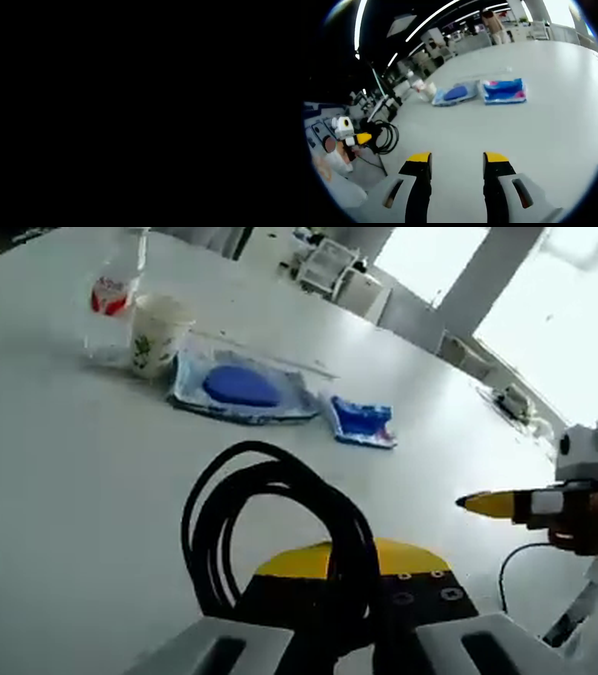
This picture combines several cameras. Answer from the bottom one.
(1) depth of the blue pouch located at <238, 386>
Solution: 411 millimetres.
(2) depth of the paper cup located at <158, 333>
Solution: 308 millimetres.
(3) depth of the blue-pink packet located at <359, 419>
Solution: 496 millimetres.
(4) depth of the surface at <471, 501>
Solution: 270 millimetres.
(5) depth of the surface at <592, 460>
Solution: 225 millimetres.
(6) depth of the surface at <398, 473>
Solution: 471 millimetres.
